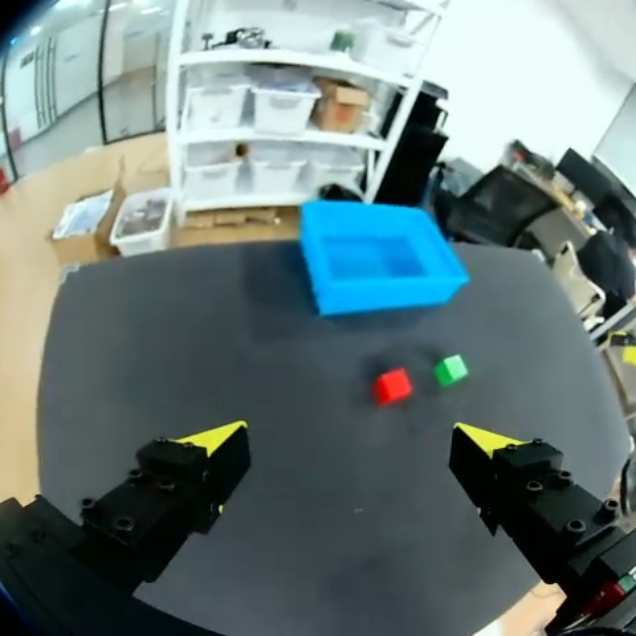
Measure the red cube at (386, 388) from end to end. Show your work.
True size ≈ 4.7 cm
Opposite edges: (373, 393), (409, 381)
Size in pixels = √((409 - 373)² + (393 - 381)²) = 38 px
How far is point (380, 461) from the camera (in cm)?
28.9
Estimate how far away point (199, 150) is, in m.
1.10
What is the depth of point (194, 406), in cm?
26.1
